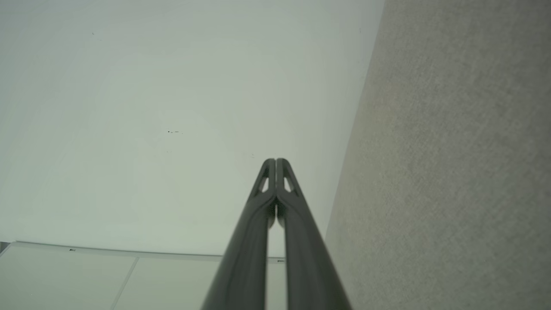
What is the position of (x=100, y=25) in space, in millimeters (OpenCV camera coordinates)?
(-431, -314, 497)

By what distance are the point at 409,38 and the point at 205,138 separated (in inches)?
23.36

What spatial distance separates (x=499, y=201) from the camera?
12.7cm

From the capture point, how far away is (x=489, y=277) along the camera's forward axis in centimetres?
13.1

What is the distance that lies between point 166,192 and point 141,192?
0.367ft

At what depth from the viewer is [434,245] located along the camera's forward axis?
18.1 cm

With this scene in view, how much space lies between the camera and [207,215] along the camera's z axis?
0.911 metres

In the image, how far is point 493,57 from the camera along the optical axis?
131 mm

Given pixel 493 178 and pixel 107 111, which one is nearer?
pixel 493 178

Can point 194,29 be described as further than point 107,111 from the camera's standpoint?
No

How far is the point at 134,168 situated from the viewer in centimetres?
77.1

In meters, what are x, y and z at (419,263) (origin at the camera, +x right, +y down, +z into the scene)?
(0.143, 0.109, 0.200)

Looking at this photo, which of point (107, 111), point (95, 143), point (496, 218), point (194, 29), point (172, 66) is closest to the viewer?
point (496, 218)

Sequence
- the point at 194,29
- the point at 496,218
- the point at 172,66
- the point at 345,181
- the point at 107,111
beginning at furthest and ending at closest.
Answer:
the point at 107,111 > the point at 172,66 > the point at 194,29 > the point at 345,181 > the point at 496,218

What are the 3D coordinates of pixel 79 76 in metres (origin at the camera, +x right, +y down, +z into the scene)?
(-0.556, -0.215, 0.575)

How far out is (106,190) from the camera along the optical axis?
0.856 metres

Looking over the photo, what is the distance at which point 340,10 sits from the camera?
0.458 m

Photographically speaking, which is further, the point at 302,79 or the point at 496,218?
the point at 302,79

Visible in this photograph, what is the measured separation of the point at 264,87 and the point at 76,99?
577 mm

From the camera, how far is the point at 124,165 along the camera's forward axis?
769 mm

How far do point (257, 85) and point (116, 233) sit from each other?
3.548 feet

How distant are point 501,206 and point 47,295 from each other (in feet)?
4.317

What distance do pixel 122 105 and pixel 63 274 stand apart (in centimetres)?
80.7
